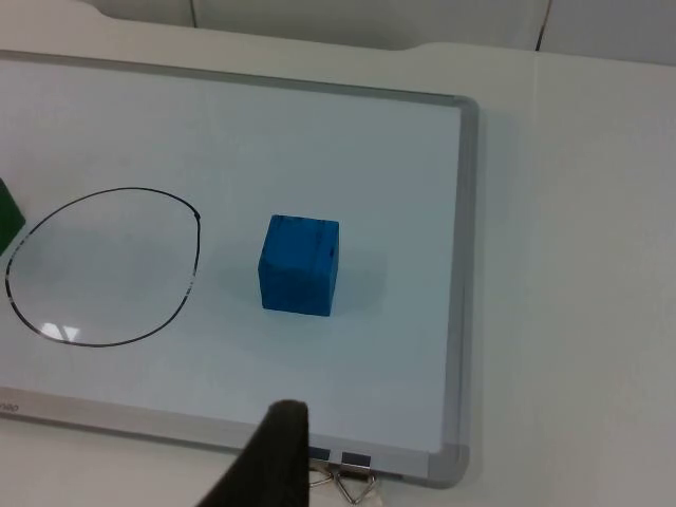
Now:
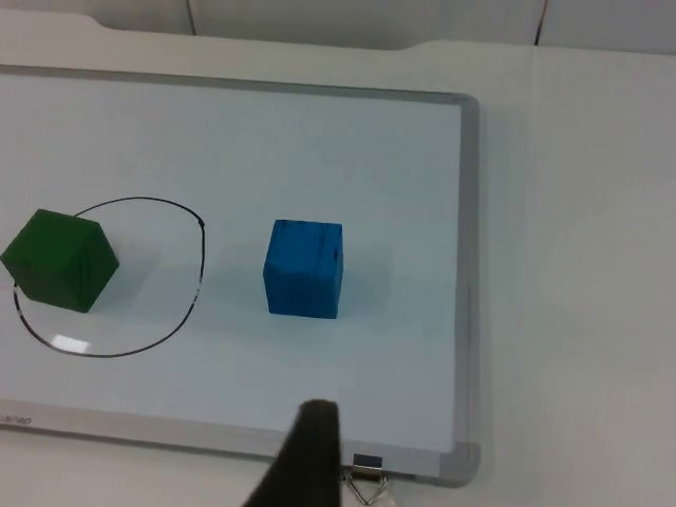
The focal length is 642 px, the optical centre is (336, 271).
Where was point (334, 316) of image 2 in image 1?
[327, 313]
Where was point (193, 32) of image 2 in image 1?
[194, 25]
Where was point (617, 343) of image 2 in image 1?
[608, 350]
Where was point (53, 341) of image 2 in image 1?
[42, 329]
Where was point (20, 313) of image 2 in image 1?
[11, 300]
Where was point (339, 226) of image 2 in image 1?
[336, 224]
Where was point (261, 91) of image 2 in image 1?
[261, 86]
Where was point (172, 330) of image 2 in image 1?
[164, 322]
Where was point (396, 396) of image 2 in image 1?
[387, 396]
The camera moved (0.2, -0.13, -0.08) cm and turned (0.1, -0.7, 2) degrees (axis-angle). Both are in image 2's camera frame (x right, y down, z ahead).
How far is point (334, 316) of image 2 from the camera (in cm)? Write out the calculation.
Same point in image 1: (327, 313)
Lens distortion: small
Without the rotation = (327, 313) rotated by (-0.1, 0.7, -2) degrees = (336, 314)
Parallax in x = 336 - 334 = 2 px, too small to triangulate
Depth by eye: about 46.8 cm
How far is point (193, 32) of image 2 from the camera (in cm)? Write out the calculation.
Same point in image 1: (194, 25)
Lens distortion: small
Without the rotation = (194, 25) rotated by (-0.1, 0.7, -2) degrees = (194, 32)
Parallax in x = 194 - 193 = 1 px, too small to triangulate
Depth by eye: about 77.8 cm
